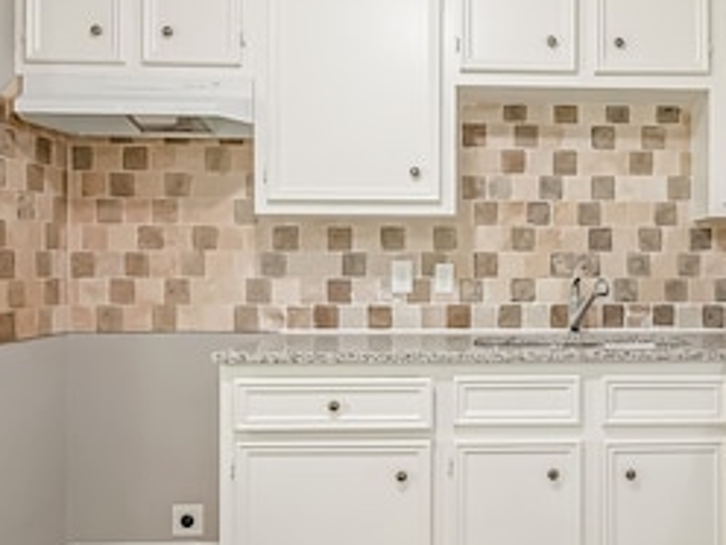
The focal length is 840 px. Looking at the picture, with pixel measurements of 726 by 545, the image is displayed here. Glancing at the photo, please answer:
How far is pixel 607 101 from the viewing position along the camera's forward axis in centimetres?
291

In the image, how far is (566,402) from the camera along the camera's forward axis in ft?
8.25

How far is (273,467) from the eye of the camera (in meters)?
2.65

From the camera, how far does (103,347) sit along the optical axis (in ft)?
11.1

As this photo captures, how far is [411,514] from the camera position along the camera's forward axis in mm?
2588

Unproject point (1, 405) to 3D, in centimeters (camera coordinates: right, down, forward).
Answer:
(-111, 43, 301)

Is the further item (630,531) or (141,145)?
(141,145)

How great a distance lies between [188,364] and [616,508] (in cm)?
168

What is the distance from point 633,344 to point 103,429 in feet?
6.51

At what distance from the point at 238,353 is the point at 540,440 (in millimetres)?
950

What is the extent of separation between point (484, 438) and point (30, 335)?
1623 mm

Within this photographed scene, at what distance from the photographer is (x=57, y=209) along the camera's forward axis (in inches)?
132

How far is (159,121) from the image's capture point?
9.46 ft

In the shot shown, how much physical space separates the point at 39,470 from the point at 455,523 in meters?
1.53

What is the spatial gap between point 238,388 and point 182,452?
820 mm

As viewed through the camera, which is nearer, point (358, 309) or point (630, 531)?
point (630, 531)

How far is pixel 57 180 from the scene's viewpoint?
11.0ft

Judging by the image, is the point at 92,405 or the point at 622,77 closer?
the point at 622,77

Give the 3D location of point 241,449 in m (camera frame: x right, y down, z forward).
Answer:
(-0.33, 0.53, 2.66)

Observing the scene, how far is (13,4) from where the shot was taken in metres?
2.99

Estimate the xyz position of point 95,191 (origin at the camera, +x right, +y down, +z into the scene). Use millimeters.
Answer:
(-934, -298, 3370)
